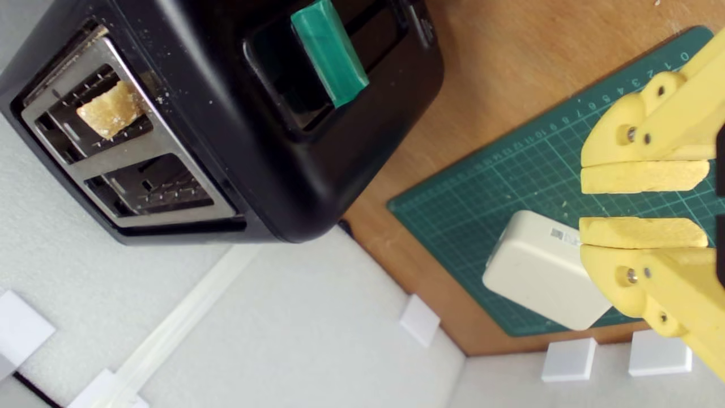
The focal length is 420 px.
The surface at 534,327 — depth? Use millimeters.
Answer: 712
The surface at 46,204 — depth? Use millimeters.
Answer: 562
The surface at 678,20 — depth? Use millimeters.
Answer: 356
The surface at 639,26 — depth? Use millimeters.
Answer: 376
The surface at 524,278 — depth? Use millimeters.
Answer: 561
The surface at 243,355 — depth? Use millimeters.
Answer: 633
